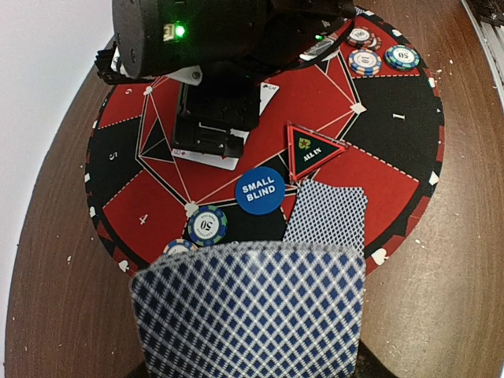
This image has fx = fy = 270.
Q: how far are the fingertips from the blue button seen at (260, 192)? roughly 16.9 centimeters
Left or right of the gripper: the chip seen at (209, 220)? My answer: left.
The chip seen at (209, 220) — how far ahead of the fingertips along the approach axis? 15.6 centimeters or so.
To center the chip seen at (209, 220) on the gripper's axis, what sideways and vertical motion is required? Go 5.1 centimeters to the left and 3.8 centimeters down.
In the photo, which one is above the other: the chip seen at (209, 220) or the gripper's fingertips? The chip seen at (209, 220) appears above the gripper's fingertips in the photo.
